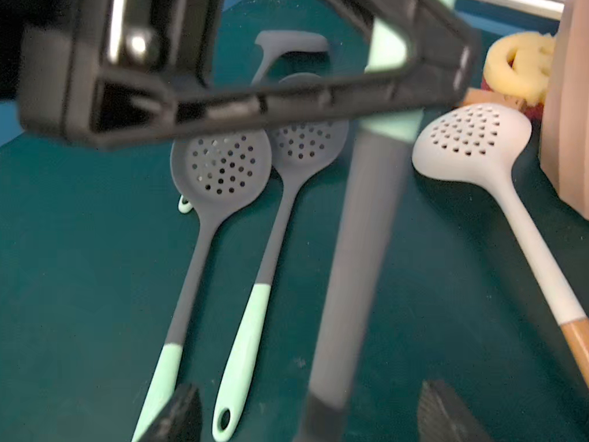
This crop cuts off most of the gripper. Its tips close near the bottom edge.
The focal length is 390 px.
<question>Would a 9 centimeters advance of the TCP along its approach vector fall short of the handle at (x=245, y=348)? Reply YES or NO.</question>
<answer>YES</answer>
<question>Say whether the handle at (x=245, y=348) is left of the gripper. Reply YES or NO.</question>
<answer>YES</answer>
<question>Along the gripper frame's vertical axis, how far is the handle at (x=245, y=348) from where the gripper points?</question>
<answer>down: 14.7 centimeters</answer>
